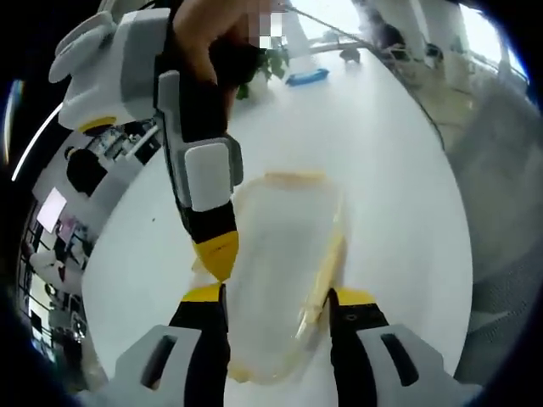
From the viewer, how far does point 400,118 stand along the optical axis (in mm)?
271

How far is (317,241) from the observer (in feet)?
0.644

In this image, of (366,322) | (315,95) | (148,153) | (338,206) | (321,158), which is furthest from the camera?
(148,153)

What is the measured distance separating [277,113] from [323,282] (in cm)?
45.6

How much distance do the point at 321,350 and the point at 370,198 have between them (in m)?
0.179

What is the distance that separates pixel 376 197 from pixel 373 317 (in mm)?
167

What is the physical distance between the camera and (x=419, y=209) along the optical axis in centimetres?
16.3

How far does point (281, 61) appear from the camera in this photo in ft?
1.857

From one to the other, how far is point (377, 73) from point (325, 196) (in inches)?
25.26

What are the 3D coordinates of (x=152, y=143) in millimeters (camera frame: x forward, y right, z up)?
(2627, -2311, 1128)

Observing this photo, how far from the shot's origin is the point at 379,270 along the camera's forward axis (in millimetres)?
149

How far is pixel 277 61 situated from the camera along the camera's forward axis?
1.832 ft

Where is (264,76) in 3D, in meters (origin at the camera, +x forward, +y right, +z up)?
(0.554, -0.046, 0.481)

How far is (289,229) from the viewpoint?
22.0 centimetres

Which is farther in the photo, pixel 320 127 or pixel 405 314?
pixel 320 127

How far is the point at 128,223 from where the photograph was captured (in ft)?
1.481

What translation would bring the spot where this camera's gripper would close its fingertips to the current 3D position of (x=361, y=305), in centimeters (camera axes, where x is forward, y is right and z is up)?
(-5.0, 4.6, -0.2)

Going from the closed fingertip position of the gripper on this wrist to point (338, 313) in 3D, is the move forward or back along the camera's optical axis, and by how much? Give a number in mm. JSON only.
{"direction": "back", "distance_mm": 53}

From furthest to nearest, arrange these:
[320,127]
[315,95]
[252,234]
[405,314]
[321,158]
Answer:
[315,95] > [320,127] > [321,158] > [252,234] > [405,314]

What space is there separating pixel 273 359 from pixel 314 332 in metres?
0.051

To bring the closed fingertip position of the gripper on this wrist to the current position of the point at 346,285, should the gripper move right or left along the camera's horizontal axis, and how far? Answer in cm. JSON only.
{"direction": "right", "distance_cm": 7.1}

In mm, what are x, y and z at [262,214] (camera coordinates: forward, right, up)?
(252, -19, -15)

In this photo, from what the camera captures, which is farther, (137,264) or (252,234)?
(137,264)

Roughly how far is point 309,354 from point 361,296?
0.327ft

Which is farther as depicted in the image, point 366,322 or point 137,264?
point 137,264

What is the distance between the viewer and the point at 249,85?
0.548 meters

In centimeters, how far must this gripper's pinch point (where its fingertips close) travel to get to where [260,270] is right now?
8.2
